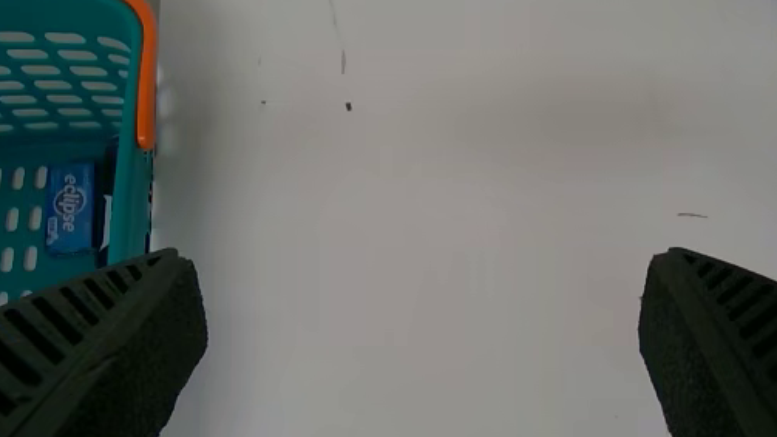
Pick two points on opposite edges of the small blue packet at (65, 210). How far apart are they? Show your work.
Physical span ≈ 3.9 cm
Endpoints: (45, 210), (93, 210)
Span in pixels = 93 - 45 = 48 px
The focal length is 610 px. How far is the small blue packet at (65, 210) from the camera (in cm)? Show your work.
Depth = focal length * physical span / span in pixels = 610 * 3.9 / 48 = 49.6 cm
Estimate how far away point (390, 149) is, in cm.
41.7
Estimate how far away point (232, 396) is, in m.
0.357
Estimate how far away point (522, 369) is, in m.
0.382
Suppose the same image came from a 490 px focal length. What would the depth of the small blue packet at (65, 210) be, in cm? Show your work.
Depth = focal length * physical span / span in pixels = 490 * 3.9 / 48 = 39.8 cm
